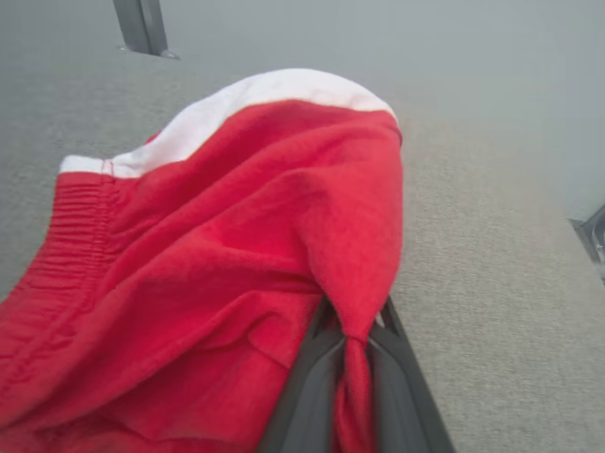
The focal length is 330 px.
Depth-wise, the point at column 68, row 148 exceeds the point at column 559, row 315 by 54 millimetres.
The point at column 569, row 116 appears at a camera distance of 543 millimetres.
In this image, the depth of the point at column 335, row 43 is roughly 563 millimetres.
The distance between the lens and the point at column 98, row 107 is 273 millimetres.
